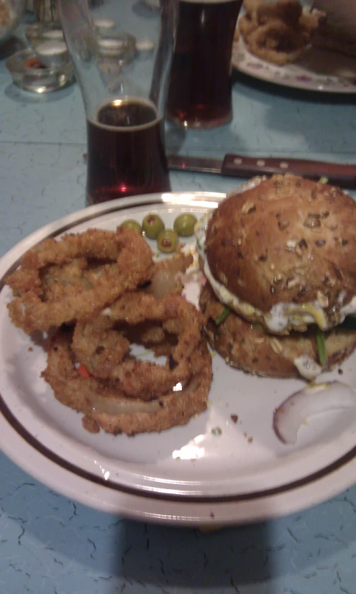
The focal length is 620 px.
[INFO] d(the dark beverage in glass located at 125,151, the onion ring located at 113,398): 0.205 m
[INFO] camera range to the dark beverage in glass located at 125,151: 0.477 m
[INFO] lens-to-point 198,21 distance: 0.556 m
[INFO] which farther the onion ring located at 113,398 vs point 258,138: point 258,138
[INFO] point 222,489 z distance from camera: 0.322 m
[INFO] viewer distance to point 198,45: 0.575 m
